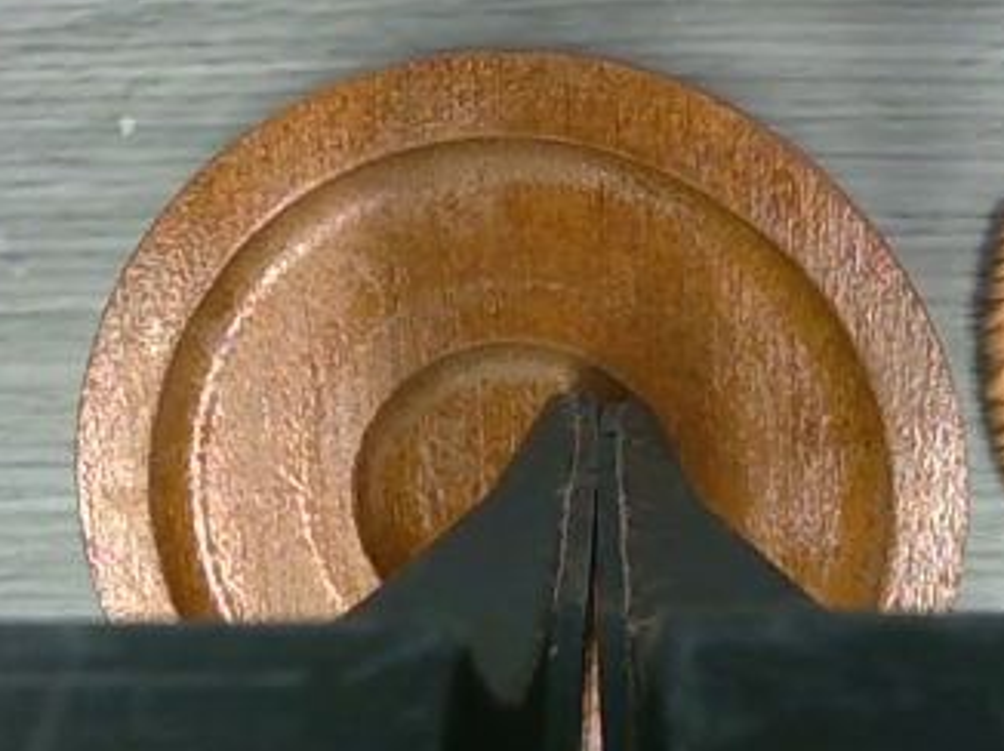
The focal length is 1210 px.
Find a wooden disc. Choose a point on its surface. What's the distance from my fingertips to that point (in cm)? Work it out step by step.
Where the fingertips would meet: pixel (597, 426), depth: about 14.9 cm
Wooden disc: pixel (457, 238), depth: about 14.4 cm
Ahead = object depth - fingertip depth = 14.4 - 14.9 = -0.5 cm
Right of the fingertips: about -1.6 cm
Down from the fingertips: about -2.3 cm
Straight-line distance = sqrt(ahead^2 + right^2 + down^2) = sqrt((-0.5)^2 + (-1.6)^2 + (-2.3)^2) = 2.8 cm
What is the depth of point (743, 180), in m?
0.137
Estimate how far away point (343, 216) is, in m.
0.143
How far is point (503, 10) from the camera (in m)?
0.148
